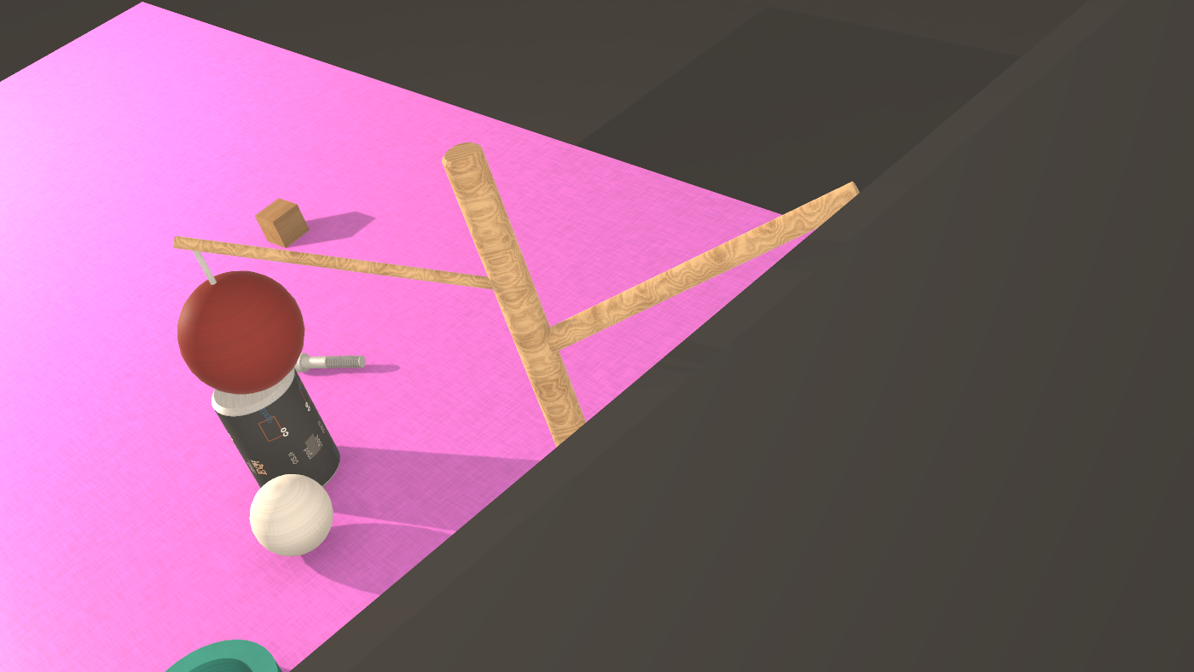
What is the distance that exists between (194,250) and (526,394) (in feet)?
1.796

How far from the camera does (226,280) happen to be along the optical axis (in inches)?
29.24

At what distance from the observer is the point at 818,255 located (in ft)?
2.070

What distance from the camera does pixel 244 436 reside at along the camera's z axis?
117.0cm

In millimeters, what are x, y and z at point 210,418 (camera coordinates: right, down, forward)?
(-371, 79, 1351)

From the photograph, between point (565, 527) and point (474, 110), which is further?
point (474, 110)

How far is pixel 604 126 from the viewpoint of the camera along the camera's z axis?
10.290ft

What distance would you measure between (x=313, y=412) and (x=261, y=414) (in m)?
0.057

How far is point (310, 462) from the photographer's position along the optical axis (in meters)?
1.201

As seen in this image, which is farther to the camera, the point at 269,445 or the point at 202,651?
the point at 269,445

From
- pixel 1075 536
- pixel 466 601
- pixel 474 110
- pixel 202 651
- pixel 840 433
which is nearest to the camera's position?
pixel 466 601

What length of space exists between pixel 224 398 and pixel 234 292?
1.505ft

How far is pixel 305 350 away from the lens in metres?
1.397

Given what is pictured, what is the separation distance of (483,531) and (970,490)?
33.6cm

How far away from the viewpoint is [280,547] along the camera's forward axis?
44.42 inches

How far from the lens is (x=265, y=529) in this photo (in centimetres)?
112.3

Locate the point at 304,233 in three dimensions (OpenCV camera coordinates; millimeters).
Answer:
(-328, -115, 1579)
